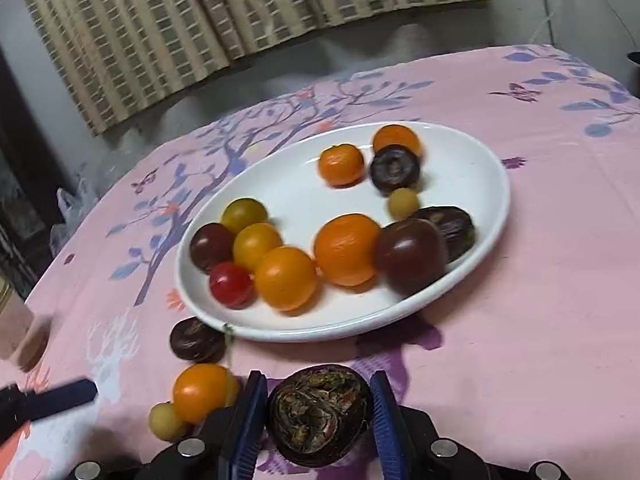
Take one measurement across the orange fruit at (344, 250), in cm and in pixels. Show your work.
Real size ≈ 4.2 cm
Edges: (340, 284), (349, 214)
Size in pixels = √((349 − 340)² + (284 − 214)²) = 71 px
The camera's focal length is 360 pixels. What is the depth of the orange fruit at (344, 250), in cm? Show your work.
Distance from the camera = focal length × real size / size in pixels = 360 × 4.2 / 71 = 21.3 cm
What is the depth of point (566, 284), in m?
0.166
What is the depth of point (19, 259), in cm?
150.6
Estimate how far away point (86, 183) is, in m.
1.138
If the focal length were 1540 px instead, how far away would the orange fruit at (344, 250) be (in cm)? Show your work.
Distance from the camera = focal length × real size / size in pixels = 1540 × 4.2 / 71 = 91.1 cm
